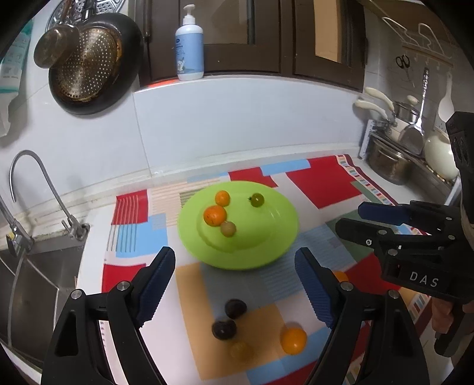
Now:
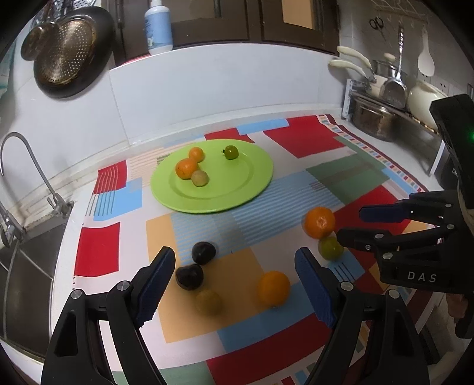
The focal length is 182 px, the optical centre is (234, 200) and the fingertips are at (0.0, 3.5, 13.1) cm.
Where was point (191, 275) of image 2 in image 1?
[225, 328]
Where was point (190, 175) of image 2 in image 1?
[219, 225]
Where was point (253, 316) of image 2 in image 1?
[275, 360]
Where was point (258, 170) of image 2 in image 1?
[283, 224]
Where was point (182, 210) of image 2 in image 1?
[213, 264]
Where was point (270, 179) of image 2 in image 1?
[295, 237]
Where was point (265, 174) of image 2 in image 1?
[291, 231]
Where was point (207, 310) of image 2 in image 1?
[239, 357]
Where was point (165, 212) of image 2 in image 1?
[194, 261]
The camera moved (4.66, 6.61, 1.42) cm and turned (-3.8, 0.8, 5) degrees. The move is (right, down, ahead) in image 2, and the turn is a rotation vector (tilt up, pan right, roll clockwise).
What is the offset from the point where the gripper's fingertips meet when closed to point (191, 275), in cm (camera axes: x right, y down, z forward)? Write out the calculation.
In image 1: (225, 328)
Lens distortion: too large to triangulate
Depth ≈ 17.0 cm
Right of the camera ≈ -4.4 cm
Down from the camera ≈ 7.6 cm
From the fingertips = (right, down, depth) − fingertips = (-4.4, 7.6, 17.0) − (0.0, 3.5, 13.1) = (-4.4, 4.1, 3.9) cm
If I closed now, would that point be between the fingertips? no
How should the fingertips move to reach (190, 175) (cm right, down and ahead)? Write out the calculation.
In image 1: (219, 225)
Lens distortion: small
Without the rotation = (219, 225) rotated by (3.8, -0.8, -5) degrees = (218, 214)
Disparity in y = 214 − 175 = 39 px
Pixels from centre = 214 − 200 = 14 px
Depth = (focal length × move down − pixels from centre × move ahead) ÷ disparity = (182 × 6.61 − 14 × 1.42) ÷ 39 = (1203.02 − 19.88) ÷ 39 = 1183.14 ÷ 39 = 30.3 cm
Right of the camera ≈ -7.6 cm
Down from the camera ≈ -4.3 cm
From the fingertips = (right, down, depth) − fingertips = (-7.6, -4.3, 30.3) − (0.0, 3.5, 13.1) = (-7.6, -7.8, 17.2) cm
If I closed now, would that point be between the fingertips? no
